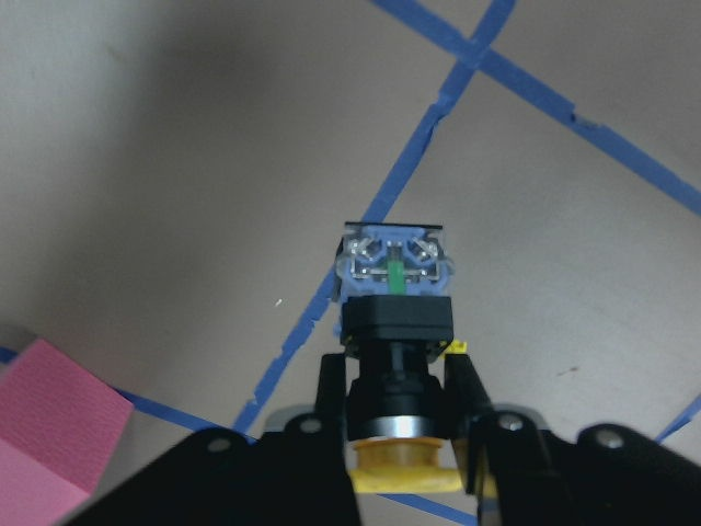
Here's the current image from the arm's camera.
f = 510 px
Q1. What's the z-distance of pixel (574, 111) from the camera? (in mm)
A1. 233

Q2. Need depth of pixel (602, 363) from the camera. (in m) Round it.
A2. 0.29

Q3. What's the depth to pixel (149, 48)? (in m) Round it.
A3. 0.21

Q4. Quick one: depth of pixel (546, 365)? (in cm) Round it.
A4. 29

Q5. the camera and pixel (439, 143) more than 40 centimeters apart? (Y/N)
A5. N

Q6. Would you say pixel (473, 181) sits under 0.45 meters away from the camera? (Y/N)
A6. Y

